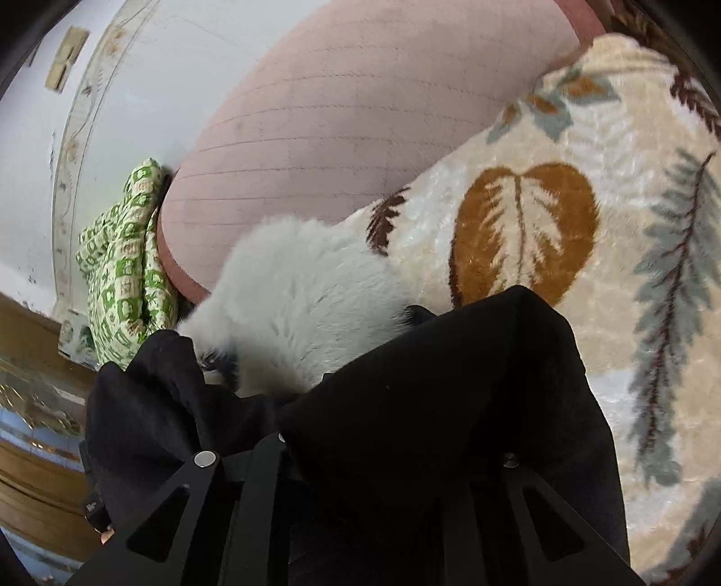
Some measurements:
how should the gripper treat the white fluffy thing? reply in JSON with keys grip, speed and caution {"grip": "very light, or none until identified", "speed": "slow", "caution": "it could be a live animal, so check before touching"}
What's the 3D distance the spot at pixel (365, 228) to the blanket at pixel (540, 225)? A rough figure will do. 17 cm
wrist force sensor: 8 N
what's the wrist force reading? The wrist force sensor reads 8 N.
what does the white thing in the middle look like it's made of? It looks like soft white fur, real or fake.
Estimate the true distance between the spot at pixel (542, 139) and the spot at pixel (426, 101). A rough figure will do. 11 cm
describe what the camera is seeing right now A white furry thing sits partly behind dark fabric at the gripper, with a leaf-print blanket, a pink quilted surface and a green and white patterned cloth around it.
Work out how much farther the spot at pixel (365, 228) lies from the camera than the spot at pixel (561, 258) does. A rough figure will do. 14 cm
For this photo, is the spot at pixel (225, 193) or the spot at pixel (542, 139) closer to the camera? the spot at pixel (542, 139)
